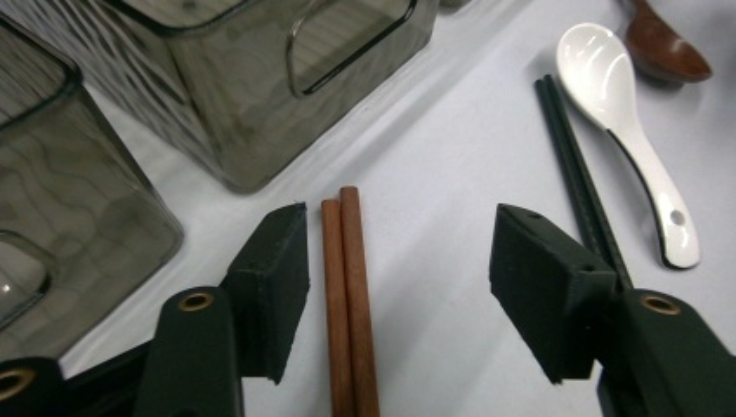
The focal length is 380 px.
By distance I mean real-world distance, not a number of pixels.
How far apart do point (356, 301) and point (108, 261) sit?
0.263 ft

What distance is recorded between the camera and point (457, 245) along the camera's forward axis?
0.508 feet

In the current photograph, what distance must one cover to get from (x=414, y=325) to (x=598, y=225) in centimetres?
9.2

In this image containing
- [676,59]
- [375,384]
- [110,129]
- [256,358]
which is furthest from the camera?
[676,59]

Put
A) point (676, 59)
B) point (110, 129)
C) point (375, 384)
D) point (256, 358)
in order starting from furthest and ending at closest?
point (676, 59) > point (375, 384) > point (110, 129) > point (256, 358)

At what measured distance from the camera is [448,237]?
15.7 cm

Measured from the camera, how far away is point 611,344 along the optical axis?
0.065 metres

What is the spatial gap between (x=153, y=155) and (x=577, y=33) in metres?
0.222

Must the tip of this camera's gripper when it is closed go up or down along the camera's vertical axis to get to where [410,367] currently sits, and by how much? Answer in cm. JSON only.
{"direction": "down", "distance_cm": 4.7}

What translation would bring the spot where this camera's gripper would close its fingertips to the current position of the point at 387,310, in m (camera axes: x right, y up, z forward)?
(-0.002, -0.030, 0.026)

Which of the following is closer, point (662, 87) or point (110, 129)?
point (110, 129)

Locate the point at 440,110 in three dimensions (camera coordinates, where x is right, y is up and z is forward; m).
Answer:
(0.037, 0.051, 0.194)

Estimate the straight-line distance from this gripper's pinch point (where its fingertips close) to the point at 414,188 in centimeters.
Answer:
5.8

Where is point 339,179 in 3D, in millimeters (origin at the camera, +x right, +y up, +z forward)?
(-13, 13, 168)

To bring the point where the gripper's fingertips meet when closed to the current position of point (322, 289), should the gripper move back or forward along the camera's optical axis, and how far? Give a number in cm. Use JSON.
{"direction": "forward", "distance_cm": 2.8}

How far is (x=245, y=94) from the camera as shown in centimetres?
12.2

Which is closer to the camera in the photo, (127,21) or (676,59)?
(127,21)

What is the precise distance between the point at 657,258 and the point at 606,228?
25mm

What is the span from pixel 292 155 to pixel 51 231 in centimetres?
9.0

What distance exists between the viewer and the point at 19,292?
0.317ft

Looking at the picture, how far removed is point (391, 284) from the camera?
14.5cm

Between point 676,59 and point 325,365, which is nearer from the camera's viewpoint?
point 325,365

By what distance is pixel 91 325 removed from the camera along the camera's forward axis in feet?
0.414

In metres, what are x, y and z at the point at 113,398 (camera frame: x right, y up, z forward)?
(-0.041, -0.031, 0.060)

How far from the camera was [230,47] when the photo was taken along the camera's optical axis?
10.4 cm

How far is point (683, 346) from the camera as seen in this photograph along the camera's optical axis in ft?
0.177
